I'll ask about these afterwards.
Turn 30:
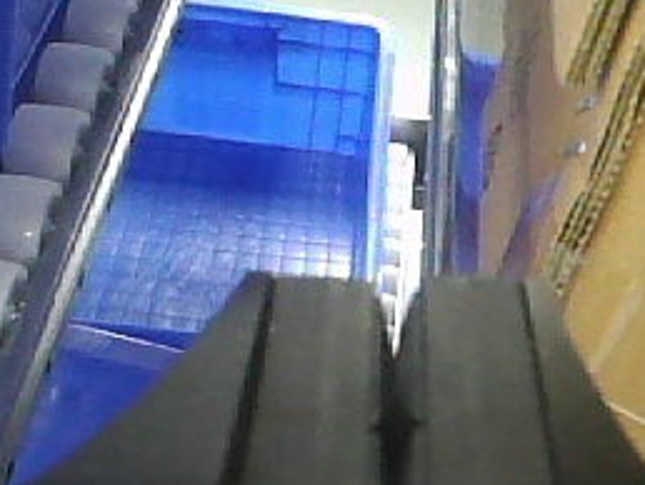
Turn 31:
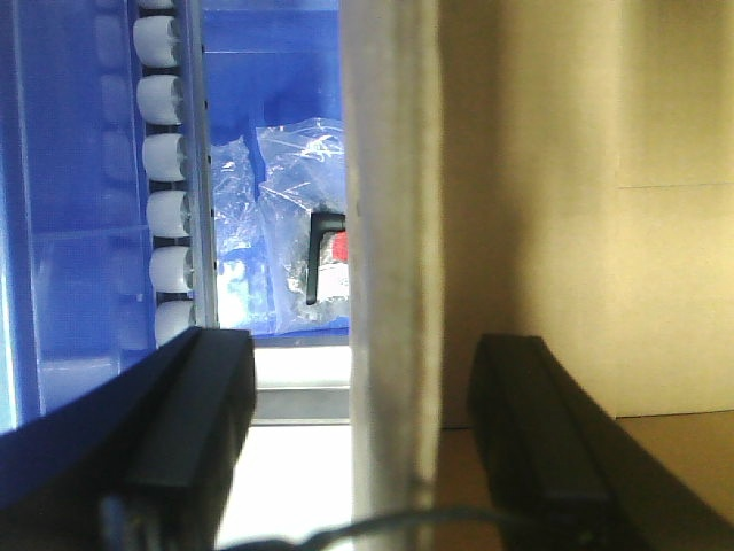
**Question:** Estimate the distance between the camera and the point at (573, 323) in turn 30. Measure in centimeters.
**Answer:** About 23.8 centimeters

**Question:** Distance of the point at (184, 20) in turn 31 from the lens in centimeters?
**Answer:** About 36.8 centimeters

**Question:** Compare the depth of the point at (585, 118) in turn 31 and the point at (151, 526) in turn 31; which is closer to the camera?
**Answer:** The point at (151, 526) in turn 31

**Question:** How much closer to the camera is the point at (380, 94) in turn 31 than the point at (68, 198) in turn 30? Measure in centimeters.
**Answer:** 32.7 centimeters

